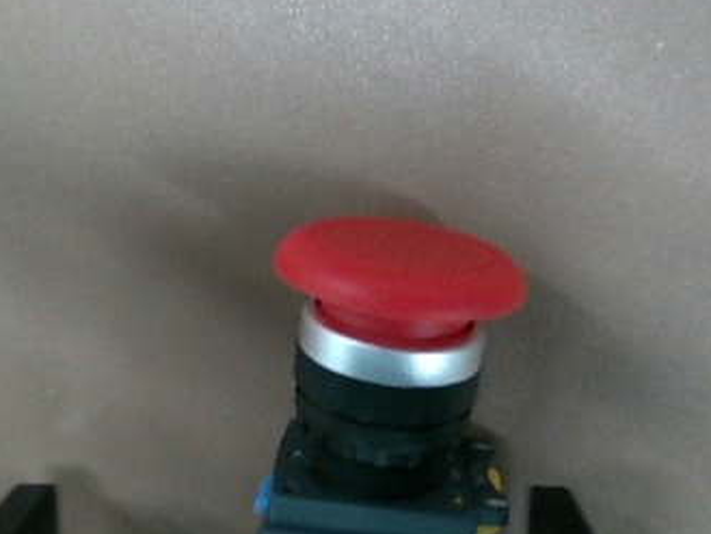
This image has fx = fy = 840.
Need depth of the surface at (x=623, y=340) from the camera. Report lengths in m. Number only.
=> 0.151
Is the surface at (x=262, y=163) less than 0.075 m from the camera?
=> nope
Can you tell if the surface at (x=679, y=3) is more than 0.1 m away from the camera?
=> yep
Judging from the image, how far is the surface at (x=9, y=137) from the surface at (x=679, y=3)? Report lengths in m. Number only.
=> 0.118
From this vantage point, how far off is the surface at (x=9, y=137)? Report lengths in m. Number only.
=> 0.146
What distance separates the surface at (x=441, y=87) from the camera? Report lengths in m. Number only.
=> 0.142
